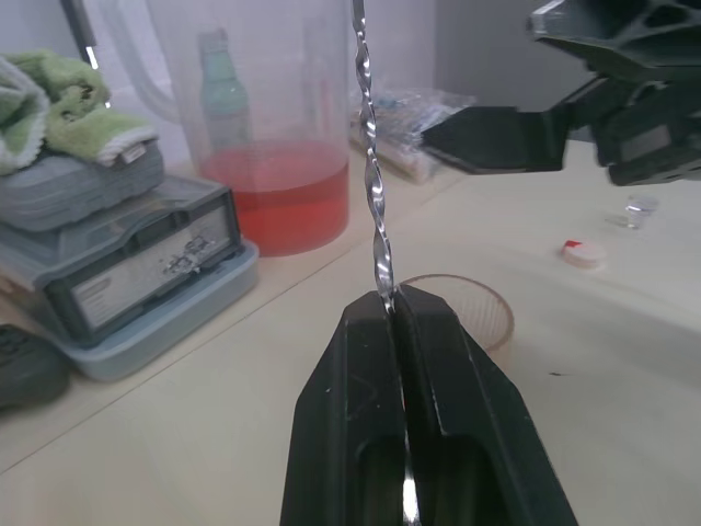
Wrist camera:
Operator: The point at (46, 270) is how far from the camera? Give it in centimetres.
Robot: 27.8 cm
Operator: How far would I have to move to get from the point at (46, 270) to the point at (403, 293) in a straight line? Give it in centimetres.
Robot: 28.7 cm
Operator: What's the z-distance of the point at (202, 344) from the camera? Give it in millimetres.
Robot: 350 mm
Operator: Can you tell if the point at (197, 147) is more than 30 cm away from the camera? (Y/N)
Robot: Y
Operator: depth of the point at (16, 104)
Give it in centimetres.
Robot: 29.9 cm
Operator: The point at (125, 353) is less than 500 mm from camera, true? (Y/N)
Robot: Y
